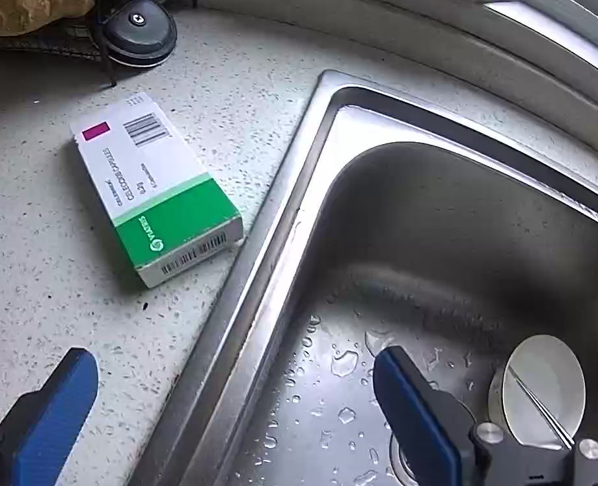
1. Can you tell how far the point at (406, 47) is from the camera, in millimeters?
337 millimeters
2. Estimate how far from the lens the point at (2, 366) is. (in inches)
6.1 inches
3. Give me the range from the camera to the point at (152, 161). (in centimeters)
20.7 centimeters
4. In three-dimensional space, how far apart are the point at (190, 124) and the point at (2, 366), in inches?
7.8 inches
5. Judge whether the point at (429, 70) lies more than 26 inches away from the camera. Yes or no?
no
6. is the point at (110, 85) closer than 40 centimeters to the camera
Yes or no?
yes
